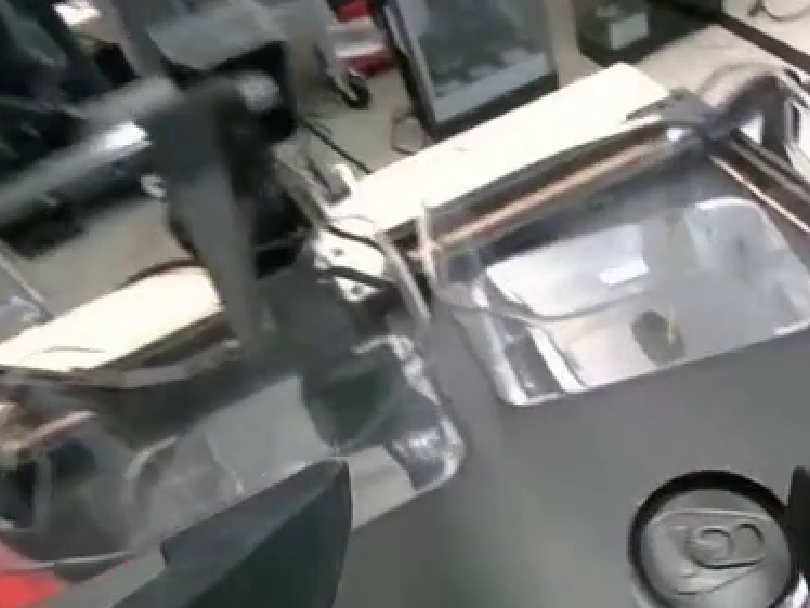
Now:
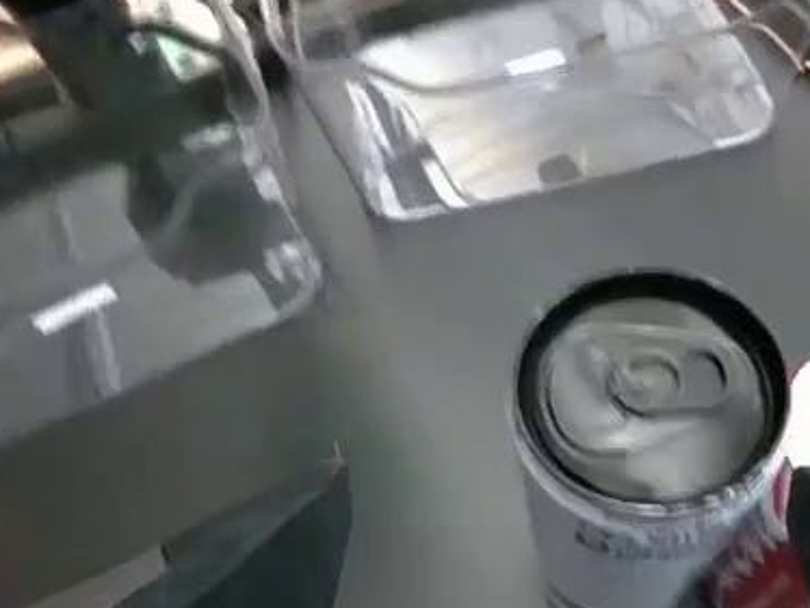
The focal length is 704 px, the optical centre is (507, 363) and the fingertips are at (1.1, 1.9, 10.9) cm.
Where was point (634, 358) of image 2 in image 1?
[702, 531]
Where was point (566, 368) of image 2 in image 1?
[660, 536]
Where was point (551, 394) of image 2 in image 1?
[651, 552]
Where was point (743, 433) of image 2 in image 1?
[778, 576]
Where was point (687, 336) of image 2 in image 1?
[736, 515]
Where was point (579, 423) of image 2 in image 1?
[670, 571]
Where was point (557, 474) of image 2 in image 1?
[658, 606]
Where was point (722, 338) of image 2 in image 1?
[759, 513]
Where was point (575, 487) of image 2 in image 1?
out of view
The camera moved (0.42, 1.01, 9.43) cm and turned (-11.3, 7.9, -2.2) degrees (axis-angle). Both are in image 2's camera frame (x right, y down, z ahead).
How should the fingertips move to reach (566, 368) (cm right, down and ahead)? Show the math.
Match in image 1: (660, 536)
Lens distortion: small
Corrected for the turn = (660, 536) rotated by (11.3, -7.9, 2.2) degrees = (554, 395)
Disparity in y = 395 - 368 = 27 px
Pixels from centre = 395 - 363 = 32 px
Depth = (focal length * move down - pixels from centre * move ahead) / disparity = (704 * 1.01 - 32 * 9.43) / 27 = (711.04 - 301.76) / 27 = 409.28 / 27 = 15.2 cm
Right of the camera = (x - centre x) * depth / focal length = (566 - 507) * 15.2 / 704 = 1.3 cm
Down from the camera = (y - centre y) * depth / focal length = (368 - 363) * 15.2 / 704 = 0.1 cm
From the fingertips = (right, down, depth) - fingertips = (1.3, 0.1, 15.2) - (1.1, 1.9, 10.9) = (0.2, -1.8, 4.3) cm
Between the fingers? no
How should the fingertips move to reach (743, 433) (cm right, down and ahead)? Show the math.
Match in image 1: (778, 576)
Lens distortion: small
Corrected for the turn = (778, 576) rotated by (11.3, -7.9, 2.2) degrees = (658, 433)
Disparity in x = 658 - 743 = -85 px
Pixels from centre = 658 - 507 = 151 px
Depth = (focal length * move right - pixels from centre * move ahead) / disparity = (704 * 0.42 - 151 * 9.43) / (-85) = (295.68 - 1423.93) / (-85) = -1128.25 / (-85) = 13.3 cm
Right of the camera = (x - centre x) * depth / focal length = (743 - 507) * 13.3 / 704 = 4.5 cm
Down from the camera = (y - centre y) * depth / focal length = (433 - 363) * 13.3 / 704 = 1.3 cm
From the fingertips = (right, down, depth) - fingertips = (4.5, 1.3, 13.3) - (1.1, 1.9, 10.9) = (3.4, -0.6, 2.4) cm
Between the fingers? no
